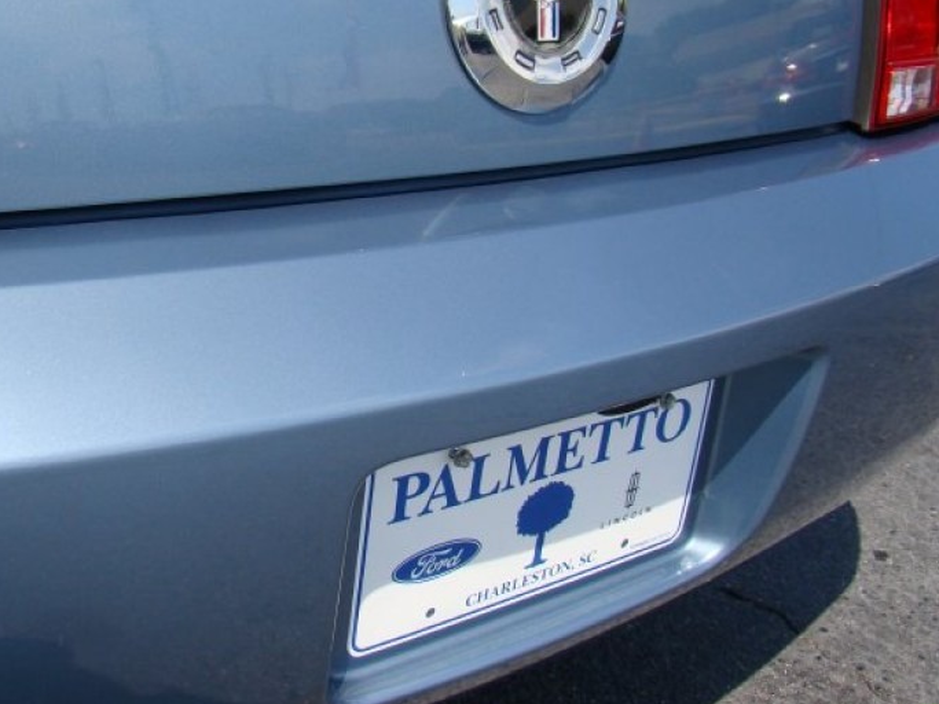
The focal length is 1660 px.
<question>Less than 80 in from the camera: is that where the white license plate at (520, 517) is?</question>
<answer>yep</answer>
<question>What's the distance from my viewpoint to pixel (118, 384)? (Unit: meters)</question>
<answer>I'd estimate 0.917 m.</answer>
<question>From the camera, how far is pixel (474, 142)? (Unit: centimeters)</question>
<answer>Roughly 108.6 cm from the viewpoint.</answer>
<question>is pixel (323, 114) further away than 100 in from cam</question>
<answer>nope</answer>
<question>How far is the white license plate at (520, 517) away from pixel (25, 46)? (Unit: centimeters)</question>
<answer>Looks like 47.3 cm.</answer>
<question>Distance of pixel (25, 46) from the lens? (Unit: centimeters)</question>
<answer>That's 92.6 cm.</answer>
